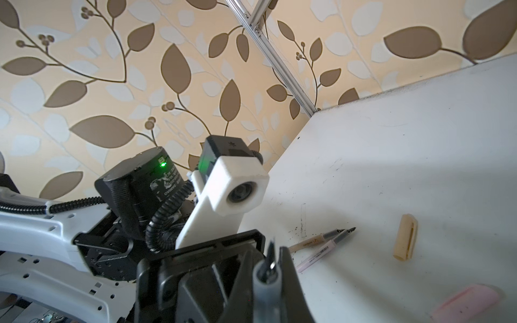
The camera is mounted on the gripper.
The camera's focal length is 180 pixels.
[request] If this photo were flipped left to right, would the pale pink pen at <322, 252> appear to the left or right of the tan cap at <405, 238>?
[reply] right
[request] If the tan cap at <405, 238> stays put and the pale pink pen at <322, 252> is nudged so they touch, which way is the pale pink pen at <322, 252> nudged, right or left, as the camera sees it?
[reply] right
